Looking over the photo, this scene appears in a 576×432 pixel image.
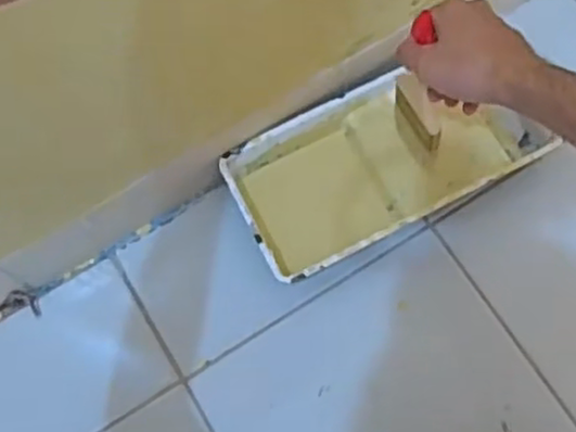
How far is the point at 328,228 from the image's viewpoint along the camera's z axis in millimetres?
800

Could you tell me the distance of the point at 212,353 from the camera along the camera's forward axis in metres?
0.78

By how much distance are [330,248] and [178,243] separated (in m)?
0.16

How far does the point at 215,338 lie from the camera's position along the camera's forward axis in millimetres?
780

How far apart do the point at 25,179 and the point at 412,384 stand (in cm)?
41.2

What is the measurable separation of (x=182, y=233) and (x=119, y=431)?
211 millimetres

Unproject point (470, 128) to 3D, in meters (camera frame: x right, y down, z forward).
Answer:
(0.188, -0.090, 0.778)

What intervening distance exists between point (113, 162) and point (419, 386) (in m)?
0.37

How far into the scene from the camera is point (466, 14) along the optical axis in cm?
56.8

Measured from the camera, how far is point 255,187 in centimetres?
81.7

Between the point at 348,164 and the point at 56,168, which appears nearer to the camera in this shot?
the point at 56,168

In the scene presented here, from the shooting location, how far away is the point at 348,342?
2.512 ft

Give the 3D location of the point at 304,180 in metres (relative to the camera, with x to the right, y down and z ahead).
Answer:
(0.018, -0.038, 0.818)

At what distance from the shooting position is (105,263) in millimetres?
819

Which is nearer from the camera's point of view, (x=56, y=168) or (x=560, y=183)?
(x=56, y=168)

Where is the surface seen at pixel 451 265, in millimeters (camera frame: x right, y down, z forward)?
(171, 51, 787)

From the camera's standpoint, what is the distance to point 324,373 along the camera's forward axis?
759 mm

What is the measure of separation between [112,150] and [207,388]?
254 mm

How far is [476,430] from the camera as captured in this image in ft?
2.39

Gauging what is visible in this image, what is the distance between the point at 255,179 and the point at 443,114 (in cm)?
21.0

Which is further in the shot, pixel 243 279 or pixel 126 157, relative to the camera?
pixel 243 279
